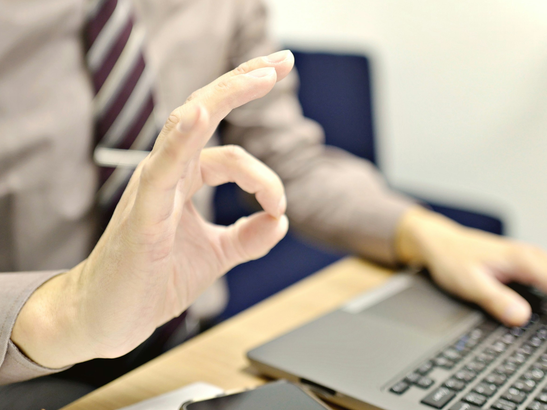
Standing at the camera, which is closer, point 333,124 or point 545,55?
point 545,55

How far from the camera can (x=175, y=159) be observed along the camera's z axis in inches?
13.0

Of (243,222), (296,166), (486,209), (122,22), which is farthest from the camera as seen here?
(486,209)

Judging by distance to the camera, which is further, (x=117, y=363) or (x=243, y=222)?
(x=117, y=363)

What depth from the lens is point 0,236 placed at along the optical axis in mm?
695

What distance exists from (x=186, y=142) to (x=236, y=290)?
3.04ft

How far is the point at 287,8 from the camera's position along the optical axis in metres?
1.54

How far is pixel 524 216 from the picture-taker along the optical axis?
124cm

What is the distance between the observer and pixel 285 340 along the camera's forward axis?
58cm

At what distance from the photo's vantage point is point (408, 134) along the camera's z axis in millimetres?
1497

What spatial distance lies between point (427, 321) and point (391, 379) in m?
0.15

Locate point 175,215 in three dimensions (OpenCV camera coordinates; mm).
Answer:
(-66, 7, 378)

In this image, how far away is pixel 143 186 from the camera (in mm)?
343

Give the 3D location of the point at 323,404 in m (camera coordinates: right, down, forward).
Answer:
(0.04, 0.16, 0.48)

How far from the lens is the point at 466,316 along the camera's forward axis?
669mm

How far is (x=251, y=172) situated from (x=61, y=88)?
391mm

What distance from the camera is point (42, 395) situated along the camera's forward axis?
574 mm

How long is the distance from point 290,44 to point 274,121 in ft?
1.98

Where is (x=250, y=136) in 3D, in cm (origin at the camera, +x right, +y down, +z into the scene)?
(-4, -12, 98)

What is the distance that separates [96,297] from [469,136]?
3.68 feet

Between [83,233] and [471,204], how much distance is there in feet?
2.60

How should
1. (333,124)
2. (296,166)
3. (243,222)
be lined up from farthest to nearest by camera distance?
(333,124) > (296,166) > (243,222)

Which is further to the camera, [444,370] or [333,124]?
[333,124]
